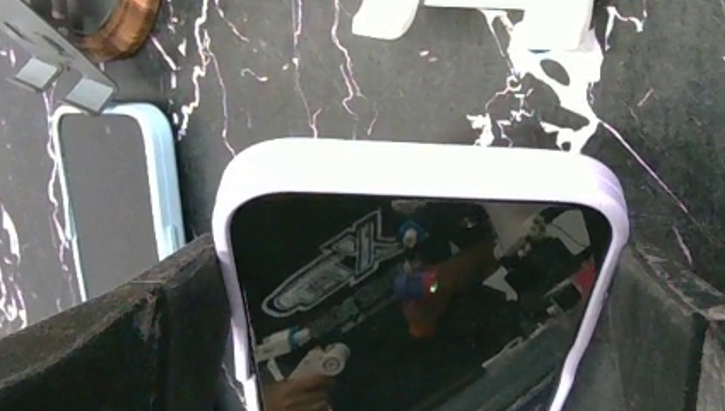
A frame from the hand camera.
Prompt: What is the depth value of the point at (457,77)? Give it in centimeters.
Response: ~21.2 cm

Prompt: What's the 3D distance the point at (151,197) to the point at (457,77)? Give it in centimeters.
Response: ~15.1 cm

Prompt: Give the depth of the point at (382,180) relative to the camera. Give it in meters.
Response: ~0.122 m

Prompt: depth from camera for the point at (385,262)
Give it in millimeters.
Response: ~135 mm

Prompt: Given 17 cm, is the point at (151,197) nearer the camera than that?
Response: no

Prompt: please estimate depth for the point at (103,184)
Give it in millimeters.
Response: ~331 mm

